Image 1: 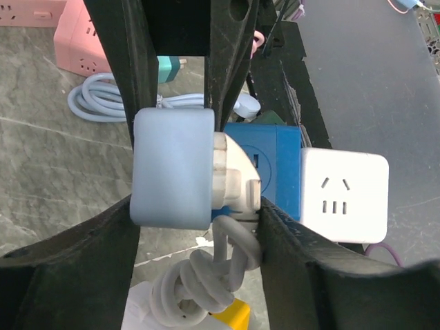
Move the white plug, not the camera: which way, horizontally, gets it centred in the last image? left
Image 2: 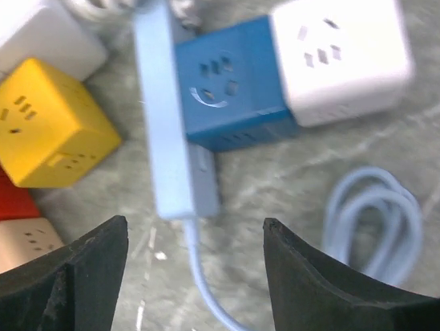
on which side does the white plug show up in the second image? right
